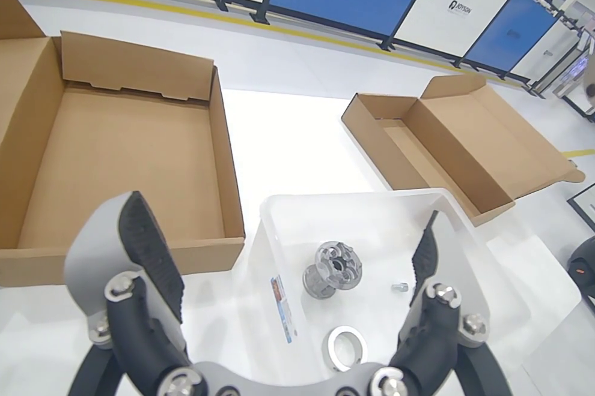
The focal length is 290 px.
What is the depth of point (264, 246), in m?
0.298
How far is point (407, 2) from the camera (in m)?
2.273
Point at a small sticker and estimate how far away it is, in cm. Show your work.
Pixel: (282, 305)
Edge pixels: (273, 277), (292, 339)
Apparent span = √((292 − 273)² + (339 − 277)²) = 65 px
Physical span ≈ 5.8 cm
Distance = focal length × physical span ÷ apparent span = 290 × 5.8 ÷ 65 = 25.9 cm
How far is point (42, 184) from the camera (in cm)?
32.3
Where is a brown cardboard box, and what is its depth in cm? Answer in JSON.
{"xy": [9, 153], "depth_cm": 27.5}
